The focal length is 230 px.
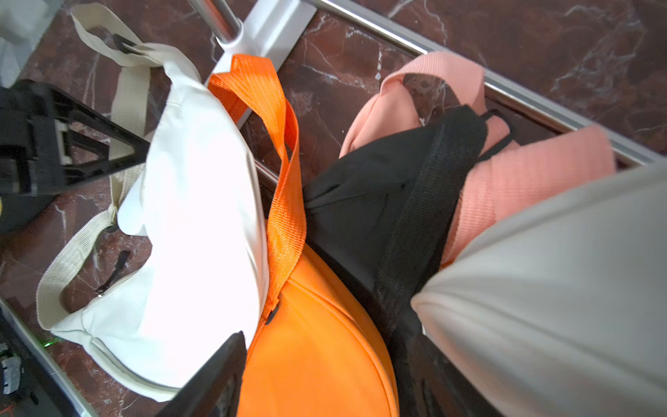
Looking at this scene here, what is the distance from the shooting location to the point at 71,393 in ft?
0.855

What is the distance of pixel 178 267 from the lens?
0.175m

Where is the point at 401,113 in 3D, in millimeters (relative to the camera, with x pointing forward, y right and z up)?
(177, 57, 68)

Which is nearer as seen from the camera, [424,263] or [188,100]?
[424,263]

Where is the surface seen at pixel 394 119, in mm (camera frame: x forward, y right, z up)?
(174, 51, 63)

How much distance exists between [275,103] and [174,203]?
0.337ft

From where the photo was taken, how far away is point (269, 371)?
0.615ft

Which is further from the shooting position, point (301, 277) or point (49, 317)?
point (49, 317)

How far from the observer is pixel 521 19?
8.48 inches

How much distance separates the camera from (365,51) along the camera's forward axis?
238 millimetres

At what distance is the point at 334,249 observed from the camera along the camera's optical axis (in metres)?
0.165

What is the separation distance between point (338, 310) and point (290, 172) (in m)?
0.094

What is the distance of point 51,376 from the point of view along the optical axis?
26.6 cm

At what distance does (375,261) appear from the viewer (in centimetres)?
15.1

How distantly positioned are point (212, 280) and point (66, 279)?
0.258m

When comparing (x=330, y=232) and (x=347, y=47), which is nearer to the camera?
(x=330, y=232)

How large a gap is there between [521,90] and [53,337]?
0.528m

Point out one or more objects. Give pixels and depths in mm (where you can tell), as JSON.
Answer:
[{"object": "orange bag", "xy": [317, 360], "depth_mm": 174}, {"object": "cream crescent bag", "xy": [195, 216], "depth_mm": 167}, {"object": "black bag", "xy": [379, 180], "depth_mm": 141}, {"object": "pink bag", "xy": [523, 173]}]
